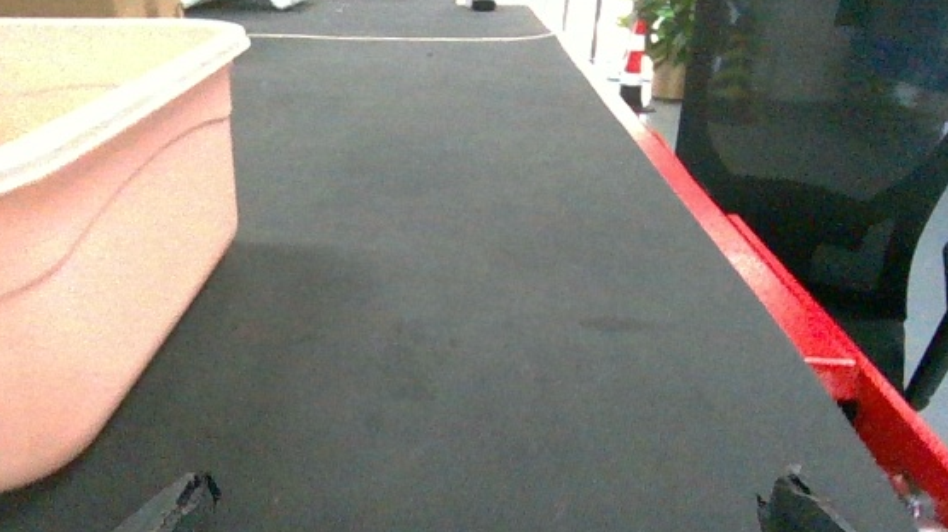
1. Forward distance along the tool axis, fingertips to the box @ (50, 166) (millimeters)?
143 millimeters
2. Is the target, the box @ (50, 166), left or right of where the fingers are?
left
